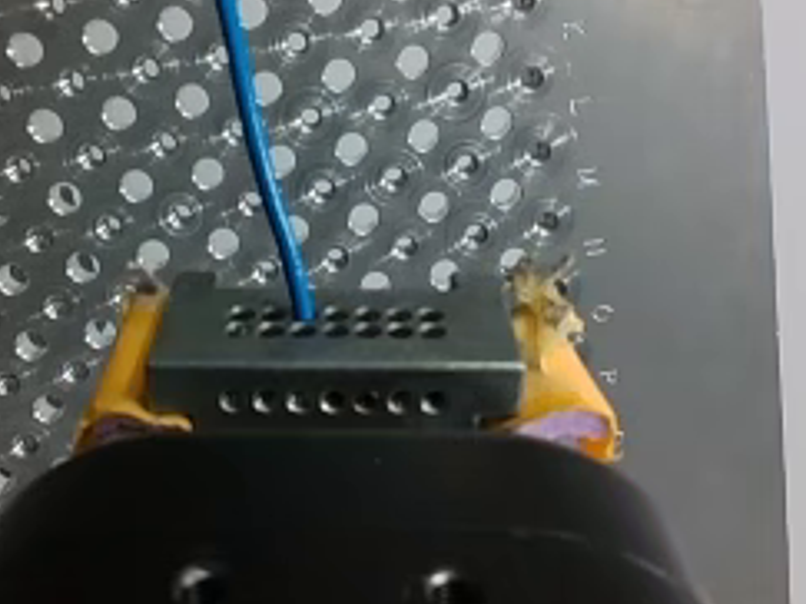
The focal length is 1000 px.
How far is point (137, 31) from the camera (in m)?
0.273
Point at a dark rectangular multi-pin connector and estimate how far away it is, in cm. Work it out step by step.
Location: (399, 363)
Opposite edges: (150, 353), (519, 353)
Apparent size = 519 − 150 = 369 px
Actual size ≈ 4.1 cm
Distance = focal length × actual size / apparent size = 1000 × 4.1 / 369 = 11.1 cm
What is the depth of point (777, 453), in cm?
33.2
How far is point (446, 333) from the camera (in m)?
0.114
